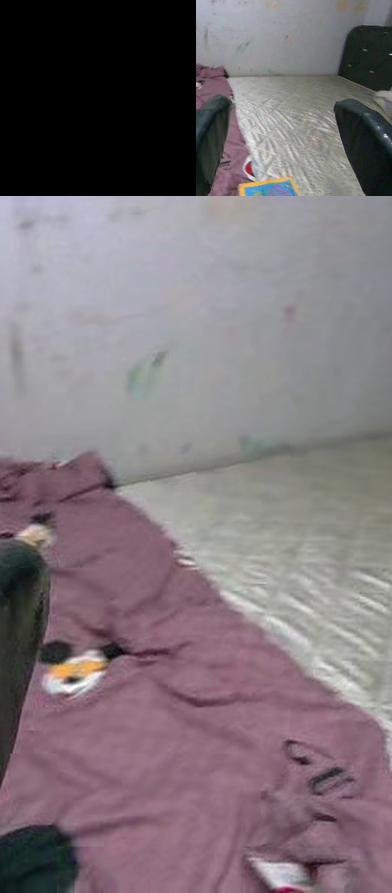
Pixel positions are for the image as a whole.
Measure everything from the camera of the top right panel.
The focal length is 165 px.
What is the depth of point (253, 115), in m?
0.78
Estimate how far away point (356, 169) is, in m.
0.08
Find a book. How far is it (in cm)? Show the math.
Location: (270, 188)
Endpoints: (238, 186), (295, 186)
Size in the image = 295 - 238 = 57 px
True size: about 14.9 cm
Distance from the camera = focal length * true size / size in the image = 165 * 14.9 / 57 = 43.1 cm
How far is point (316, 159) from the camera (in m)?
0.53
